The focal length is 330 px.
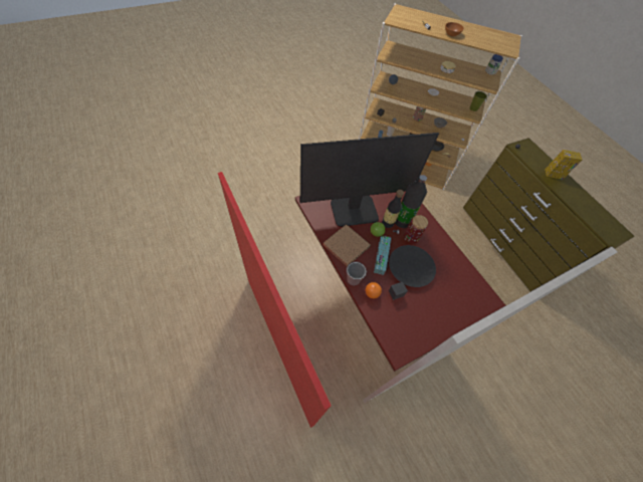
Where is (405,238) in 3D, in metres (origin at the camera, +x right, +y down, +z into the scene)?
(0.399, -0.012, 1.566)

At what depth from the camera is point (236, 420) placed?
5.777 feet

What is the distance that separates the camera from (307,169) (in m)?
1.33

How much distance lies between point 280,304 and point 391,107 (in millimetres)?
2076

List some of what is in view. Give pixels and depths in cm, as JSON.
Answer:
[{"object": "jar", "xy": [416, 229], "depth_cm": 146.7}, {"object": "cup", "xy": [356, 272], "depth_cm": 144.4}, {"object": "plate", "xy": [412, 266], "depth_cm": 149.6}, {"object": "bottle", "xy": [393, 210], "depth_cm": 149.1}]

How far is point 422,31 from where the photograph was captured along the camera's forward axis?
1.91 meters

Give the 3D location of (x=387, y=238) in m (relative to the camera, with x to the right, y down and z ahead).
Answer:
(0.306, -0.012, 1.527)

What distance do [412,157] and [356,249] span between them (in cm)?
46.8

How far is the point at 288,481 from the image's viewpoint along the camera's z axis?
1.64 meters

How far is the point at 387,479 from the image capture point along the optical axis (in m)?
1.67

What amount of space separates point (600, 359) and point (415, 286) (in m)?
1.59

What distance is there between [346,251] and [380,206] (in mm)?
344

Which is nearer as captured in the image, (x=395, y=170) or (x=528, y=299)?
(x=528, y=299)

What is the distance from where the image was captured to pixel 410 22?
1956mm

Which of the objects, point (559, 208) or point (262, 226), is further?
point (262, 226)

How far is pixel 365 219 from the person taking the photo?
1613mm

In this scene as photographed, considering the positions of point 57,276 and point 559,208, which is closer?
point 559,208

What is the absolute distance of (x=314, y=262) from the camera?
2301 millimetres
